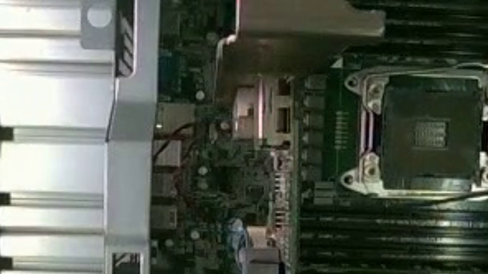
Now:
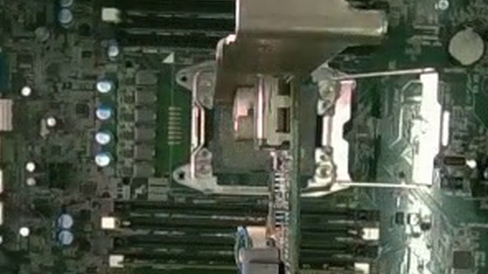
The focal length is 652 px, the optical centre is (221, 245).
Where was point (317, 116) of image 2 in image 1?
[482, 121]
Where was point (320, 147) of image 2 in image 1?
[485, 152]
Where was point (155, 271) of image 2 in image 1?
out of view
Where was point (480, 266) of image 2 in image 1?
out of view
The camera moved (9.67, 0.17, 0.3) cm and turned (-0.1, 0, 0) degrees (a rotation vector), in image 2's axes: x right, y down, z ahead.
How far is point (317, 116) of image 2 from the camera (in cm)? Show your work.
Same point in image 1: (482, 121)
Lens distortion: small
Corrected for the turn = (482, 121) rotated by (0.1, 0, 0) degrees = (482, 120)
Disparity in x = 482 - 317 = 165 px
Pixels from centre = 482 - 221 = 261 px
Depth = (focal length * move right - pixels from centre * move ahead) / disparity = (652 * 9.67 - 261 * 0.3) / 165 = (6304.84 - 78.3) / 165 = 6226.54 / 165 = 37.7 cm
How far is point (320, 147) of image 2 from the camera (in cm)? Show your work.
Same point in image 1: (485, 152)
Lens distortion: small
Corrected for the turn = (485, 152) rotated by (0.1, 0, 0) degrees = (485, 151)
Disparity in x = 485 - 320 = 165 px
Pixels from centre = 485 - 221 = 264 px
Depth = (focal length * move right - pixels from centre * move ahead) / disparity = (652 * 9.67 - 264 * 0.3) / 165 = (6304.84 - 79.2) / 165 = 6225.64 / 165 = 37.7 cm
